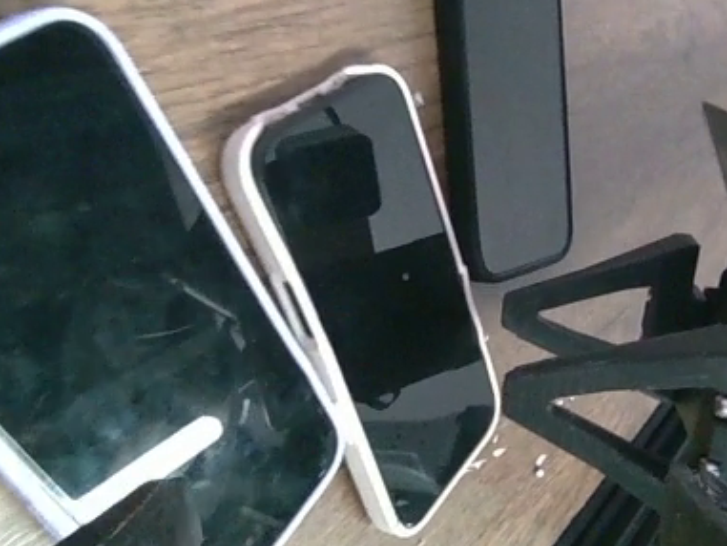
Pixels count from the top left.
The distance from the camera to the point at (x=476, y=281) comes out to 30 cm.
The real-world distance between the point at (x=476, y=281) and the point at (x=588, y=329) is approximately 11 cm.
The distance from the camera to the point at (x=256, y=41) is 22 cm.
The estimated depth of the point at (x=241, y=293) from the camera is 21 cm.
